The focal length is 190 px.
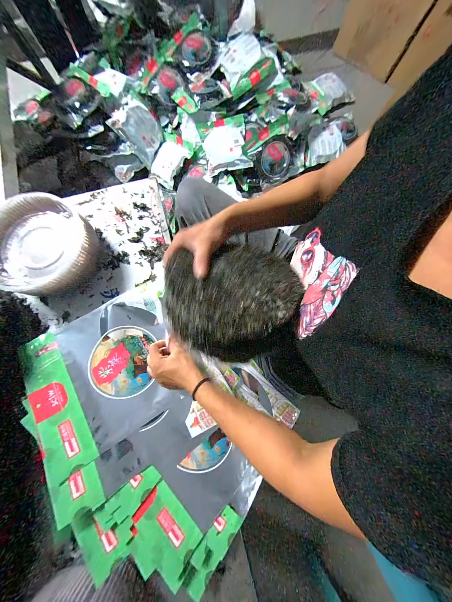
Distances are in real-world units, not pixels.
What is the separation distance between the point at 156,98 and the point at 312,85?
42.41 inches

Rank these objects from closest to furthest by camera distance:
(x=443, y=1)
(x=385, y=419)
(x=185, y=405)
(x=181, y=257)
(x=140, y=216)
(x=385, y=419), (x=181, y=257), (x=185, y=405), (x=140, y=216), (x=443, y=1)

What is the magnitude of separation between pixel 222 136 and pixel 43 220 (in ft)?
3.613

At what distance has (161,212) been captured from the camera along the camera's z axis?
0.543 m

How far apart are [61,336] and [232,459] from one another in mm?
469

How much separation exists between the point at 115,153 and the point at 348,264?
1.470 meters

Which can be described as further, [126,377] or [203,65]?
[203,65]

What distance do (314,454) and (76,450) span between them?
1.375ft

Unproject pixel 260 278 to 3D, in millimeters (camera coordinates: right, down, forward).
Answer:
(54, -36, 305)

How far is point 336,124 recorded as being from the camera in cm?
124.7

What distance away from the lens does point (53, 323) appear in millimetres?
483

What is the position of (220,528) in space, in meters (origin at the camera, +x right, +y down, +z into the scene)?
(-0.010, 0.454, 0.385)

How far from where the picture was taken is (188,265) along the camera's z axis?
0.306m

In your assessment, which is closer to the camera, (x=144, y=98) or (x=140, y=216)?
(x=140, y=216)

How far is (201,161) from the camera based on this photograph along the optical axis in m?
1.176

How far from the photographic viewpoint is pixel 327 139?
1.211 m

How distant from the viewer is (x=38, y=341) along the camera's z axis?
43.1cm

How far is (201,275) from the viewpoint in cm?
29.2

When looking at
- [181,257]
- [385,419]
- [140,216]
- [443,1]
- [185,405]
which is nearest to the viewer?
[385,419]

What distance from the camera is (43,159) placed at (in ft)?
3.823

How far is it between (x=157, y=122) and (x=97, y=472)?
5.522ft

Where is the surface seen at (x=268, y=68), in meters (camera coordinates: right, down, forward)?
(0.248, -1.346, 1.118)

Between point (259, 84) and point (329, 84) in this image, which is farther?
point (329, 84)
